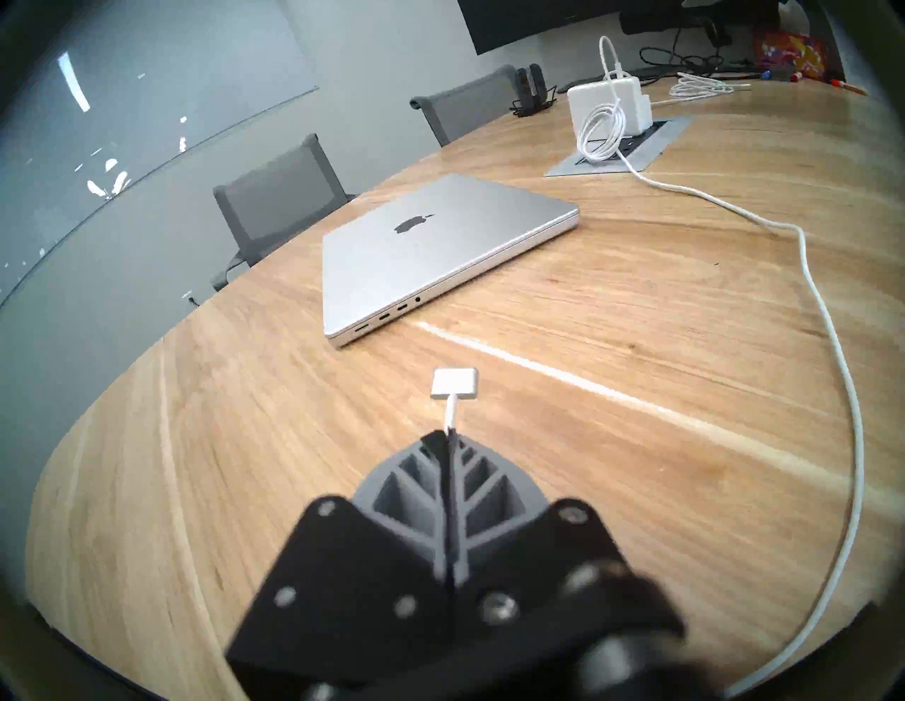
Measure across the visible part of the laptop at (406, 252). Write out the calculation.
Actual size ≈ 22.0 cm
Edges: (323, 296), (527, 190)
Apparent size = √((527 − 323)² + (296 − 190)²) = 230 px
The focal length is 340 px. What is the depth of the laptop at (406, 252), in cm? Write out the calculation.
Depth = focal length × actual size / apparent size = 340 × 22.0 / 230 = 32.5 cm
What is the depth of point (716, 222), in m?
0.212
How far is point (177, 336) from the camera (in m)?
0.483
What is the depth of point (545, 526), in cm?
6.9
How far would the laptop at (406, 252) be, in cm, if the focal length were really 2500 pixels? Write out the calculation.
Depth = focal length × actual size / apparent size = 2500 × 22.0 / 230 = 239.1 cm
